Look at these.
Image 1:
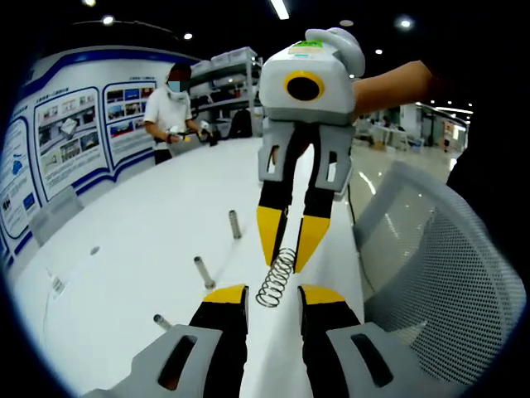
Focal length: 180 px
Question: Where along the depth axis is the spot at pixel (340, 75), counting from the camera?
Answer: 8.6 centimeters

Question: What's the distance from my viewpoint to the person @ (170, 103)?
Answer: 107.8 centimeters

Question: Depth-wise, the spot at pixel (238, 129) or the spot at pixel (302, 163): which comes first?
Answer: the spot at pixel (302, 163)

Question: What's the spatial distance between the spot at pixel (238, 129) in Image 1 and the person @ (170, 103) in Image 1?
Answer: 114.9 centimeters

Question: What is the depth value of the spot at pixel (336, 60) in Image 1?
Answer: 8.1 centimeters

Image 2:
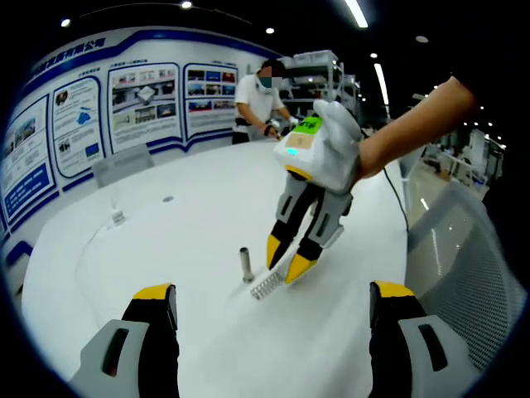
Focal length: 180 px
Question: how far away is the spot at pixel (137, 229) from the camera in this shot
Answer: 32.8 centimeters

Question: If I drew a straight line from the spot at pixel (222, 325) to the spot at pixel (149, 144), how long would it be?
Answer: 220.0 centimeters

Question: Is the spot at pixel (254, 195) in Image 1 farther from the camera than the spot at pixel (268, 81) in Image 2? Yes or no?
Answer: no

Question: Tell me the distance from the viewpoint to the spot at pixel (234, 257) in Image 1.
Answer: 28.2 centimeters

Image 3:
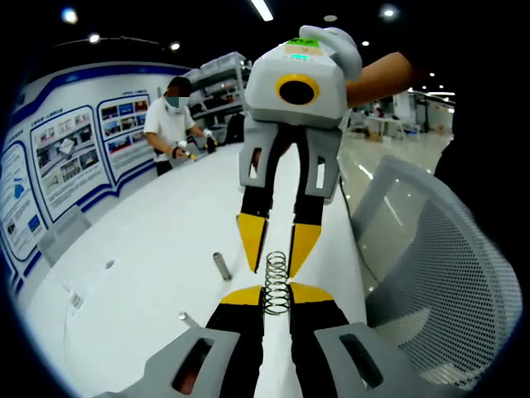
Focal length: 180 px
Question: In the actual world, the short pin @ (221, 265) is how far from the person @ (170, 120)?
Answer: 141.4 centimeters

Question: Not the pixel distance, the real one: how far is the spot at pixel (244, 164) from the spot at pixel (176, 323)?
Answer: 25.4 centimeters

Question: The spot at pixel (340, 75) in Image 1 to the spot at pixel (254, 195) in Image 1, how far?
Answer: 41.6 centimeters

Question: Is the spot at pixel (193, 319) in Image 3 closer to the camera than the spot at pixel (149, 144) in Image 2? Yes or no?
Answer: yes

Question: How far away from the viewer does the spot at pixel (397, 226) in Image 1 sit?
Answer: 23.2 centimeters

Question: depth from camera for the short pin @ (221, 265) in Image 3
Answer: 24.7 centimeters

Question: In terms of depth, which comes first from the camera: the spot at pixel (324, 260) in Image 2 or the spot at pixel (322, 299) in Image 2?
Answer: the spot at pixel (322, 299) in Image 2

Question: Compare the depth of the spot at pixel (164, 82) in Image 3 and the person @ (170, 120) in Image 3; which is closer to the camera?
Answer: the person @ (170, 120) in Image 3

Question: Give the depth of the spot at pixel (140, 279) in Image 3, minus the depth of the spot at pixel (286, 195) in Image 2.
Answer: 5.6 centimeters

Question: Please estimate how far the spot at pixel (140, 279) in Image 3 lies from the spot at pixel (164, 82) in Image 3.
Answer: 324.9 centimeters

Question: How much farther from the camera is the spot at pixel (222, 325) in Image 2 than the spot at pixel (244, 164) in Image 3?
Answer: 2.7 centimeters

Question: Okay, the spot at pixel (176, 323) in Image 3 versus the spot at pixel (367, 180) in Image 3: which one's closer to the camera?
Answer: the spot at pixel (176, 323) in Image 3

